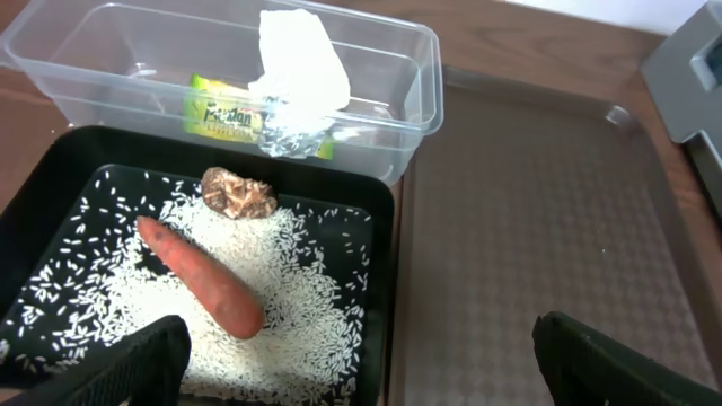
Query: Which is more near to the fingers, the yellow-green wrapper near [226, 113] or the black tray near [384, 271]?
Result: black tray
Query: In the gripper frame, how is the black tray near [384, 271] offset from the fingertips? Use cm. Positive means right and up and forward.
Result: 1.6, -9.9, 16.0
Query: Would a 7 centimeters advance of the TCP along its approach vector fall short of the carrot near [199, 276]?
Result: Yes
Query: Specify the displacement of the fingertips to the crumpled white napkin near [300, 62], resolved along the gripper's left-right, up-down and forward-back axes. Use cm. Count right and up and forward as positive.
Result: -5.9, 4.0, 29.7
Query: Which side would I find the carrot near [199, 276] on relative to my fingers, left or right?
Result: left
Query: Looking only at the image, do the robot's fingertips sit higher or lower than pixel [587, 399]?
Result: Higher
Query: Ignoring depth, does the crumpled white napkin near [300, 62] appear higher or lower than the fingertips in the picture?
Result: Higher
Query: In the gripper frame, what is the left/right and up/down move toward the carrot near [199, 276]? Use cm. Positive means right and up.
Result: -11.6, -8.8
